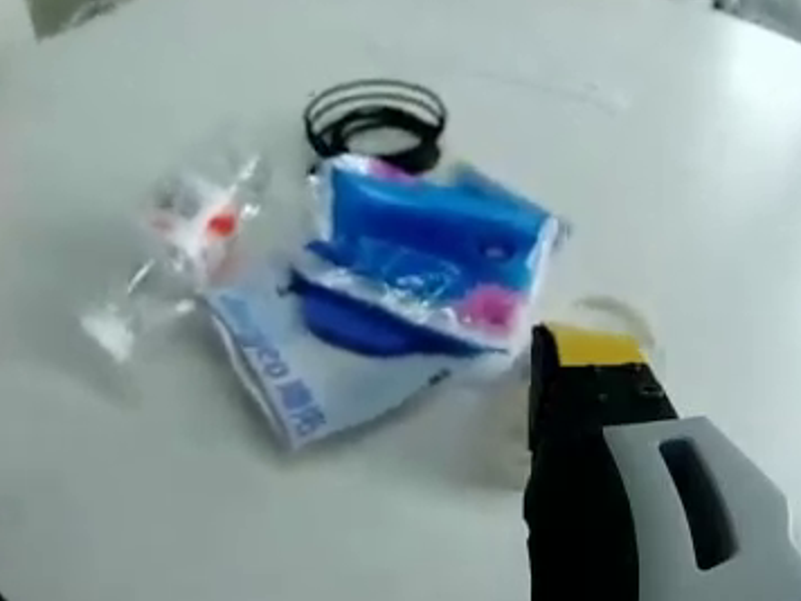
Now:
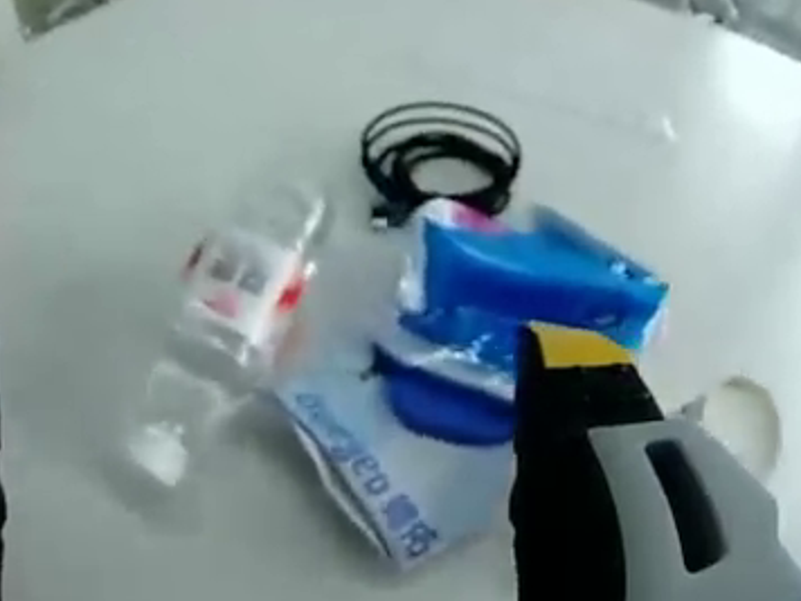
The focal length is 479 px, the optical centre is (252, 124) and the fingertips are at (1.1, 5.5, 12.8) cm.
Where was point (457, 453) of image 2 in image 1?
[355, 358]
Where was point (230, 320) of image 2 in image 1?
[169, 235]
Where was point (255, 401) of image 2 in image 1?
[194, 307]
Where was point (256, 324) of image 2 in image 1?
[192, 241]
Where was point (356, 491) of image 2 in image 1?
[258, 373]
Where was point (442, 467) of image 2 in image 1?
[339, 366]
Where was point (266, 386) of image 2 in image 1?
[201, 293]
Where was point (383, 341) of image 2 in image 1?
[297, 264]
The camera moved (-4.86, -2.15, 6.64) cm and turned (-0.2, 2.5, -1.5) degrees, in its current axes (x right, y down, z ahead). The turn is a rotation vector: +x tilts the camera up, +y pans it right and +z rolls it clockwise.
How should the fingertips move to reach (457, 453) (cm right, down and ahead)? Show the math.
Match in image 1: (355, 358)
Lens distortion: too large to triangulate
Depth ~ 15.6 cm
Right of the camera ~ 8.9 cm
Down from the camera ~ 14.2 cm
From the fingertips = (right, down, depth) - fingertips = (8.9, 14.2, 15.6) - (1.1, 5.5, 12.8) = (7.8, 8.7, 2.8) cm
Between the fingers? no
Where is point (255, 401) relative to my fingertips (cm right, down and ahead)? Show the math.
Match in image 1: (194, 307)
Lens distortion: too large to triangulate
Depth ~ 19.5 cm
Right of the camera ~ 0.1 cm
Down from the camera ~ 12.9 cm
From the fingertips = (right, down, depth) - fingertips = (0.1, 12.9, 19.5) - (1.1, 5.5, 12.8) = (-1.0, 7.4, 6.7) cm
Between the fingers? no
